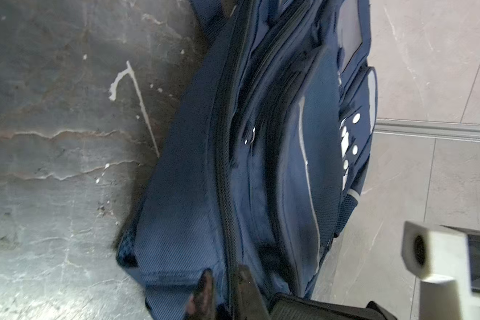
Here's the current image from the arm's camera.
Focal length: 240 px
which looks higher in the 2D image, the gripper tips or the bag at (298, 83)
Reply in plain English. The bag at (298, 83) is higher in the 2D image.
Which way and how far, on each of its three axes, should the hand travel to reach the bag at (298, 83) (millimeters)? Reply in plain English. The move is 61 millimeters right, 42 millimeters up and 137 millimeters forward.
